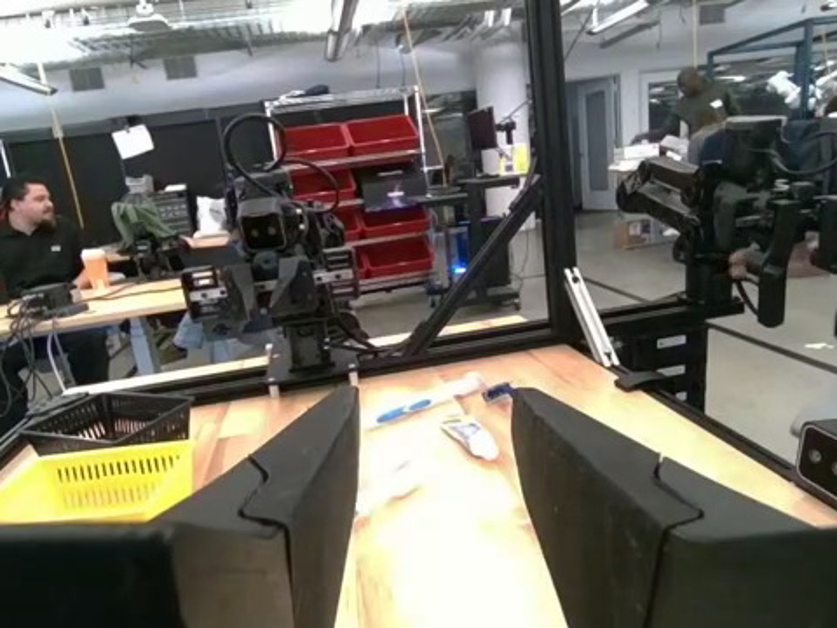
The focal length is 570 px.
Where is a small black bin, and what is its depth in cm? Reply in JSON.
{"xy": [95, 421], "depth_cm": 67.6}
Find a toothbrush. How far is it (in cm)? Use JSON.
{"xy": [462, 386], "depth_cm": 68.2}
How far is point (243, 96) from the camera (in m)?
4.568
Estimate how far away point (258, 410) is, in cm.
70.4
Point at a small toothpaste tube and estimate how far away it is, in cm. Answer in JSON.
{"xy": [462, 428], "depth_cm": 56.7}
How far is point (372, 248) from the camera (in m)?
4.264
